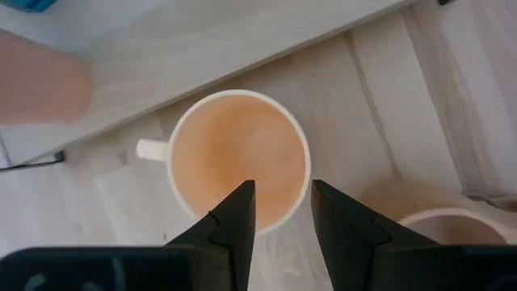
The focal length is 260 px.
### how far is the pale handle away from the gripper tips
Measure in millimeters.
107 millimetres

### I want to know how far the tan mug at pixel (224, 158) is from the camera. Measure in millimeters.
206 millimetres

### Which way should the end effector shift to line up with the tan mug at pixel (224, 158), left or right?
Left

